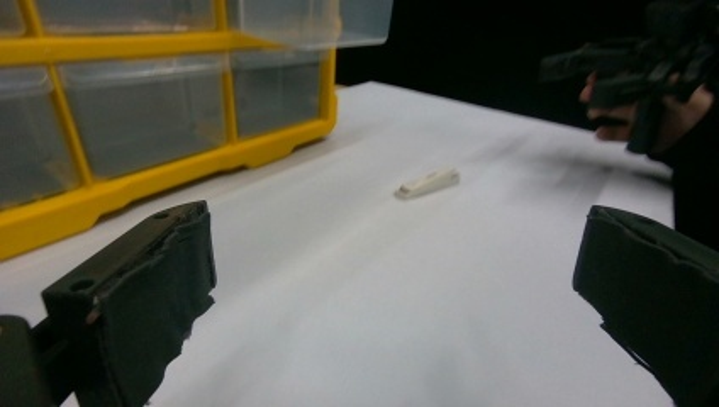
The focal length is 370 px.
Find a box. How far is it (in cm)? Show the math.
Position in the image: (38, 175)
Edge pixels: (39, 68), (39, 199)
Size in pixels = 199 - 68 = 131 px
Actual size ~ 8.1 cm
Depth = focal length * actual size / size in pixels = 370 * 8.1 / 131 = 22.9 cm
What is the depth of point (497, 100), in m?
0.671
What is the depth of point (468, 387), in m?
0.175
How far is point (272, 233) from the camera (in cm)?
27.0
